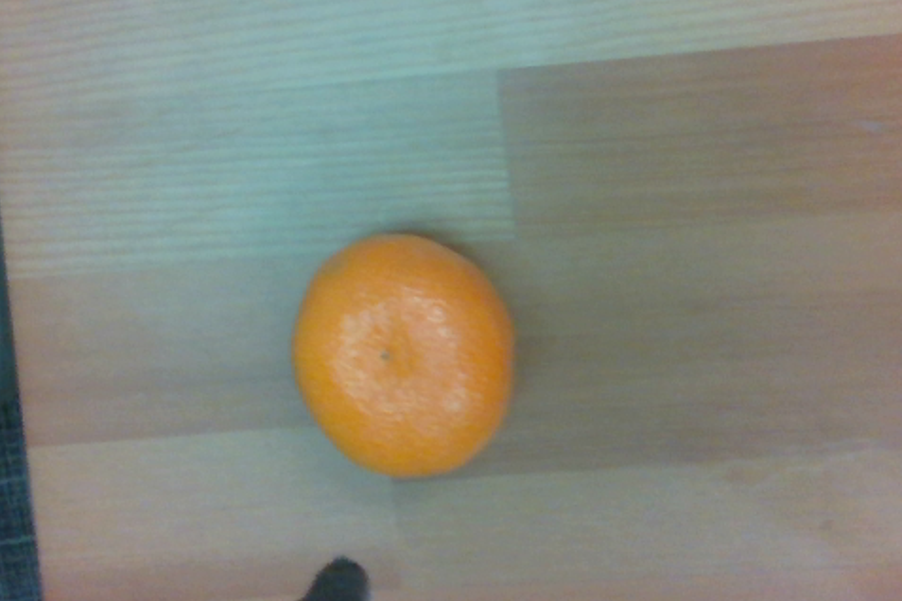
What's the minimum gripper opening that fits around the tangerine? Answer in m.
0.05 m.
